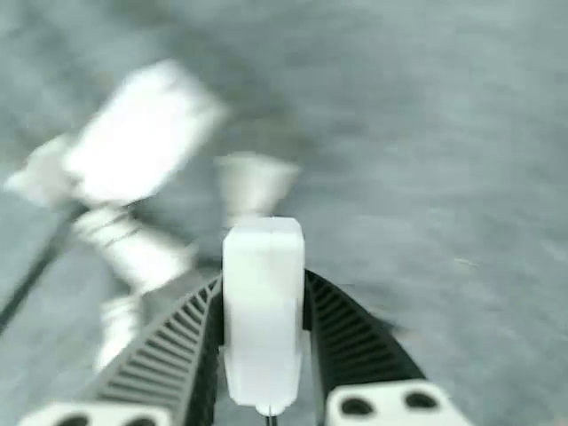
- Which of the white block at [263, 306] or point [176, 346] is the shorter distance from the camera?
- point [176, 346]
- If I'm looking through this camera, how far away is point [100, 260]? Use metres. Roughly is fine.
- 0.18 m
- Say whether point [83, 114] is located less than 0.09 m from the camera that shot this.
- no
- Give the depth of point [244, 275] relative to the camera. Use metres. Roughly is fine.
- 0.11 m
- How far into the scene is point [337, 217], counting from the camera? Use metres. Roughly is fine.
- 0.18 m
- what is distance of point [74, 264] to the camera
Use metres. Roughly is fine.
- 0.18 m
